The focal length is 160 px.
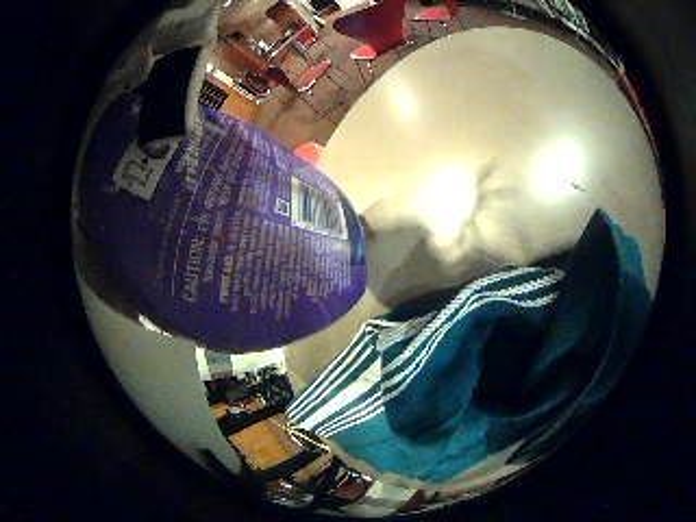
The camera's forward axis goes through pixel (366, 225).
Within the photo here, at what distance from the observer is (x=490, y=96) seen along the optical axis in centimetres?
12.4

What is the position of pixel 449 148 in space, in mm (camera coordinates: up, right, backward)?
(61, 71, -134)

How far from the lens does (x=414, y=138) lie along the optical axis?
152mm

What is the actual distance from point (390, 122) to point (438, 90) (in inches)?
2.87

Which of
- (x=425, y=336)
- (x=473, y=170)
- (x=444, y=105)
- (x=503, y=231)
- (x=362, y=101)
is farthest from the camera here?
(x=362, y=101)

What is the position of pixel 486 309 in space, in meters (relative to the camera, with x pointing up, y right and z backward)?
(-0.046, 0.057, -0.064)

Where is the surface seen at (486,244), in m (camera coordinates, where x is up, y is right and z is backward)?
(-0.021, 0.085, -0.104)

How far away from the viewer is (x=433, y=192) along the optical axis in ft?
0.432

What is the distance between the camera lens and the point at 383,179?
15.6 cm

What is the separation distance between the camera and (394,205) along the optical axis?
0.474 feet

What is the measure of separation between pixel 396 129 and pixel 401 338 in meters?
0.183

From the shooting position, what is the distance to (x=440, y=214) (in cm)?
12.5

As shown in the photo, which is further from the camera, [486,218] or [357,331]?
[357,331]

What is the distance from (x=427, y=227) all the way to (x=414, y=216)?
14 millimetres

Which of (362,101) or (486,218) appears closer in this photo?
(486,218)

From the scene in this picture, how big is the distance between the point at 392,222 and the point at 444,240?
46 millimetres

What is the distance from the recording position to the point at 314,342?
0.144m

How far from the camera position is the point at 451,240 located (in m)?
0.117

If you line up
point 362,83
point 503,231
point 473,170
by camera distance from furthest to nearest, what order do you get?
point 362,83
point 473,170
point 503,231

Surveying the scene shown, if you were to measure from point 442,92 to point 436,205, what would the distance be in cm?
13.8

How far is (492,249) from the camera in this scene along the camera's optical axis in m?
0.102

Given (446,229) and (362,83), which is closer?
(446,229)

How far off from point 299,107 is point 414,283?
2802 mm
